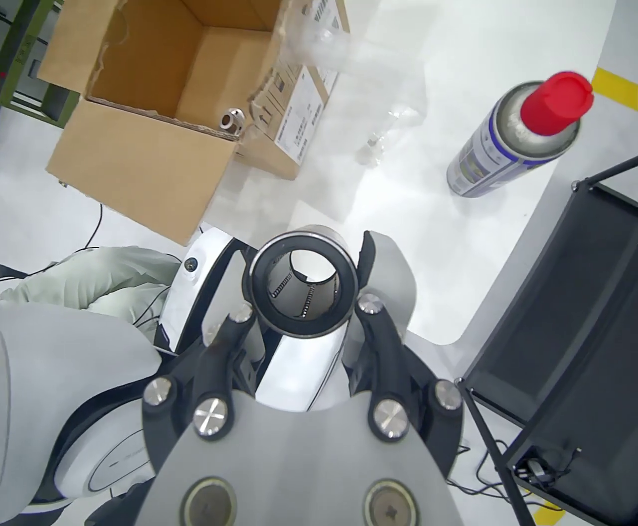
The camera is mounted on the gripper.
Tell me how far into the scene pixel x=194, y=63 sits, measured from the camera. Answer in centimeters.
44.3 cm
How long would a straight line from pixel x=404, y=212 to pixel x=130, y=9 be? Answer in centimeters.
51.4 cm
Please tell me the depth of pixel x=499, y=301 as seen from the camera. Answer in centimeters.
81.1 cm
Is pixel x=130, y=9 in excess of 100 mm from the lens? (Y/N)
Y
